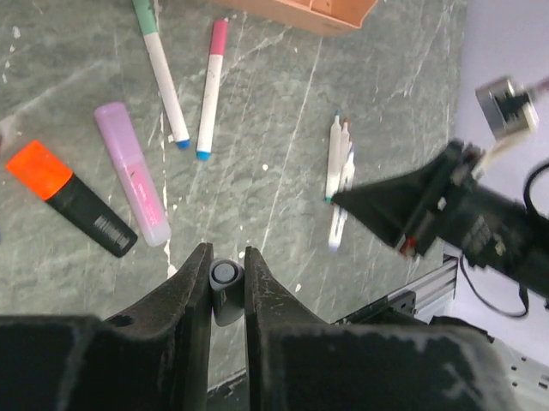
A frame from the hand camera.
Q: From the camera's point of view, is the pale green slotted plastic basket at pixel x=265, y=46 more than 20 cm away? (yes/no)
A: Not in this picture
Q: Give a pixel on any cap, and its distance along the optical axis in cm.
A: x=226, y=287, 11.8 cm
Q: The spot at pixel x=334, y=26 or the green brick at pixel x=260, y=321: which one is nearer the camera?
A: Not in this picture
